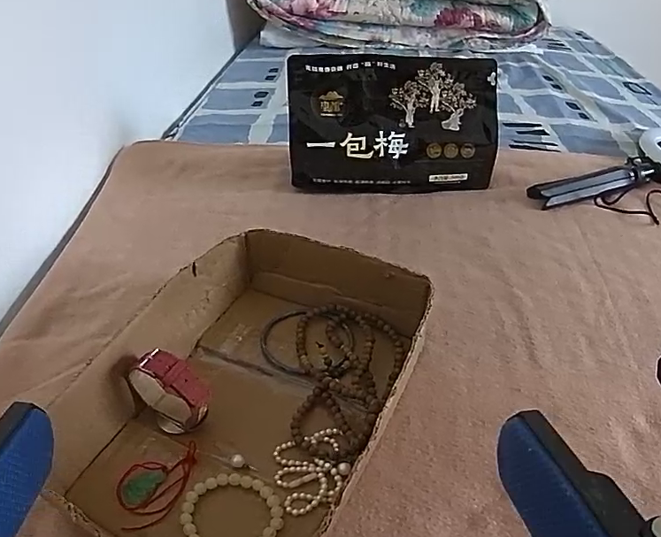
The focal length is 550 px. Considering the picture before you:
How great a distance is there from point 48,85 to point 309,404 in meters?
0.418

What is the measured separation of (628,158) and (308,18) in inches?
30.46

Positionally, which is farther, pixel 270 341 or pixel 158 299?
pixel 270 341

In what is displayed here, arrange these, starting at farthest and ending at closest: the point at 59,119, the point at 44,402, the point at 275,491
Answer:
the point at 59,119, the point at 44,402, the point at 275,491

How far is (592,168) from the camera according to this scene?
0.658 m

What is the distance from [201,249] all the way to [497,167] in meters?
0.376

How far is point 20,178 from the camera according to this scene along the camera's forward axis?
463 mm

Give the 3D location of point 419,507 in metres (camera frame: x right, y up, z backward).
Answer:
(0.057, -0.144, -0.307)

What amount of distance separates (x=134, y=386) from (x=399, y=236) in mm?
301

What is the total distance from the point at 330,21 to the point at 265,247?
2.911 feet

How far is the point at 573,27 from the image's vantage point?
1514mm

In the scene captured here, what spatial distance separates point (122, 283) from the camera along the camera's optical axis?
474 millimetres

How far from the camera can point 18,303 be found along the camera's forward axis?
460mm

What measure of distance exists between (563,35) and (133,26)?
1.252 meters

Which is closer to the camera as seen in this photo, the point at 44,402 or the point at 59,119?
the point at 44,402

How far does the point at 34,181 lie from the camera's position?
48.8 cm

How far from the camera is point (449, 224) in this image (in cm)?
55.6

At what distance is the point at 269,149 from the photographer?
683 millimetres

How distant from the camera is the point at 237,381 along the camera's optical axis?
0.380 meters

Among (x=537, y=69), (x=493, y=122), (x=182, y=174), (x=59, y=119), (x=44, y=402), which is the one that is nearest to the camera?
(x=44, y=402)

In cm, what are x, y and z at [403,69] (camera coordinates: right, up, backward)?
(8.1, 20.9, -55.0)

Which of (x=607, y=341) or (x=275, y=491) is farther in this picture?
(x=607, y=341)

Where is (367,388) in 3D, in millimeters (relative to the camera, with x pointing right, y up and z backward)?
(26, -83, -372)
